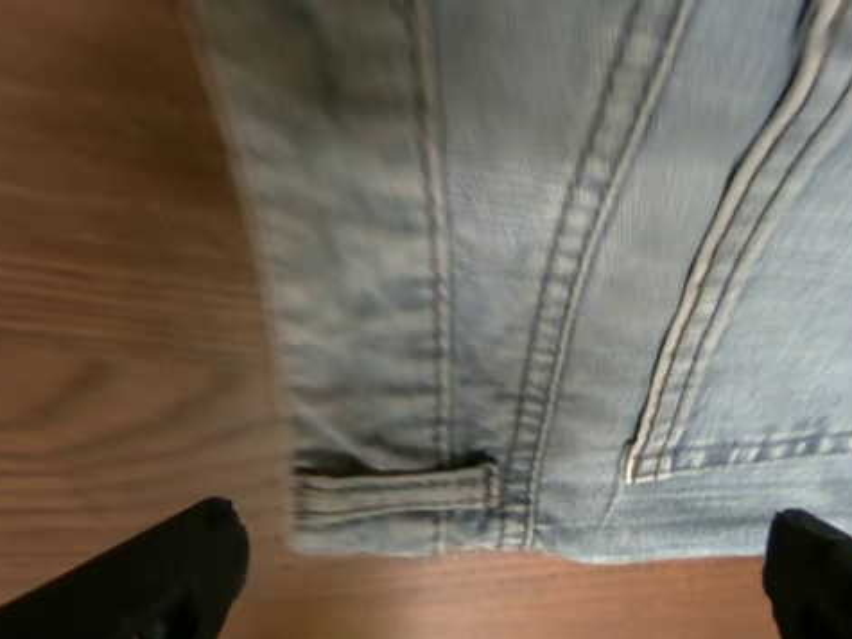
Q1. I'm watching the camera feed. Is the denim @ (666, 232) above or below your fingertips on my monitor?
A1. above

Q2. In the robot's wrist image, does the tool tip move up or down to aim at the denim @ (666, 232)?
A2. up

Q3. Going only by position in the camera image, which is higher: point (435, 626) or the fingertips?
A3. the fingertips

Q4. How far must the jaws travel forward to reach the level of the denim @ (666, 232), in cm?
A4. 7.1

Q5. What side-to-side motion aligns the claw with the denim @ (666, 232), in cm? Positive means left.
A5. -4.1

